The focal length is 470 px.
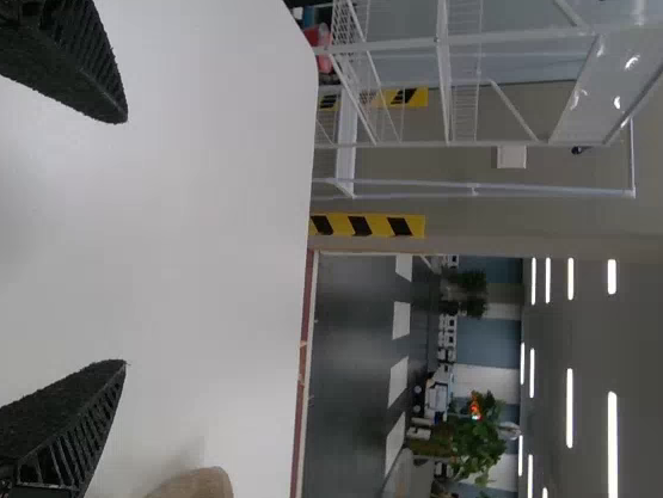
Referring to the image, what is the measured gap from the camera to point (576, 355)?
714.6 cm

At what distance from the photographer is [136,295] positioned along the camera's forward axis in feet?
0.964

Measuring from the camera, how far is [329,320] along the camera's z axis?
3.635 meters

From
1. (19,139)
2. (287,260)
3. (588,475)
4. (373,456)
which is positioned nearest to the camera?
(19,139)

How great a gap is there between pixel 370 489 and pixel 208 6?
5871 millimetres

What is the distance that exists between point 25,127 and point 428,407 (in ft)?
32.007

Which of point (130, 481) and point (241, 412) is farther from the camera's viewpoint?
point (241, 412)

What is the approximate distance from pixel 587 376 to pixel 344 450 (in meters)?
4.167

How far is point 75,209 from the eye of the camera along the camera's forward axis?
24.6 centimetres

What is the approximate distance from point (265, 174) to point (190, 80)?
0.145 meters

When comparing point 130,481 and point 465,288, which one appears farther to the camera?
point 465,288

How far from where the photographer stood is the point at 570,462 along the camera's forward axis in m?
7.303

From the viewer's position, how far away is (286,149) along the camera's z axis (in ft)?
1.712

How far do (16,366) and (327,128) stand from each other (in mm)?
2206

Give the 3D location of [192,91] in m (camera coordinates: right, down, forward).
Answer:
(-0.104, -0.118, 0.345)

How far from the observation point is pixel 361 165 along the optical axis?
2.303 m

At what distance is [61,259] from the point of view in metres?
0.238

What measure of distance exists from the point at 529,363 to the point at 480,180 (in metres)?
10.117

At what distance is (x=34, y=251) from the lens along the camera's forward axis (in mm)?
222

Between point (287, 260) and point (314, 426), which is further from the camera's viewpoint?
point (314, 426)

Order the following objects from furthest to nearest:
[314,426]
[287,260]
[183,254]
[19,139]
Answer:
[314,426], [287,260], [183,254], [19,139]

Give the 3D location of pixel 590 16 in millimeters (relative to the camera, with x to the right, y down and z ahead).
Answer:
(1190, -1072, 2163)

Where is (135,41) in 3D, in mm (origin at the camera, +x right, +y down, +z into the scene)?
(-122, -130, 284)
